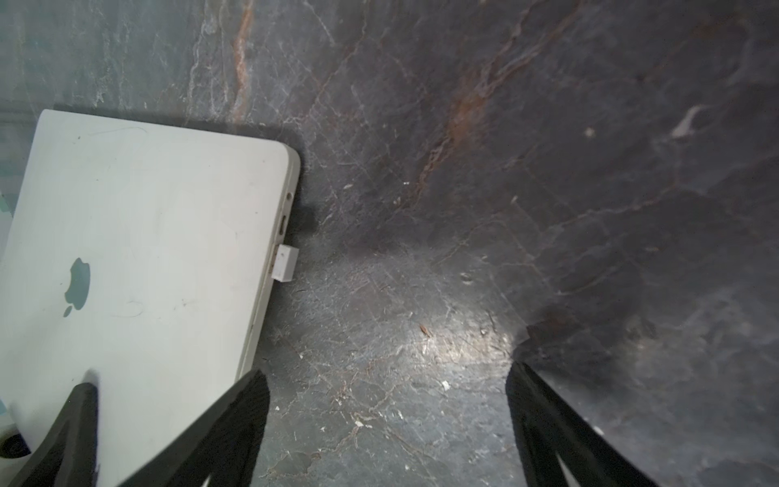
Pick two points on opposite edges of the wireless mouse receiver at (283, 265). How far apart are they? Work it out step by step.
Physical size ~ 1.7 cm
Opposite edges: (280, 281), (289, 245)
Size in the image = sqrt((289 - 280)**2 + (281 - 245)**2) = 37 px
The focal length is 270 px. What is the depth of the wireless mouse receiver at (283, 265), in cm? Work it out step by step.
Depth = focal length * physical size / size in the image = 270 * 1.7 / 37 = 12.4 cm
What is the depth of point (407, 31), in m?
0.095
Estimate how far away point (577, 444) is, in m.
0.064
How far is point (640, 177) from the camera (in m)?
0.075
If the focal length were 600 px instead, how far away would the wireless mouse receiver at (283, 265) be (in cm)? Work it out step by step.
Depth = focal length * physical size / size in the image = 600 * 1.7 / 37 = 27.6 cm
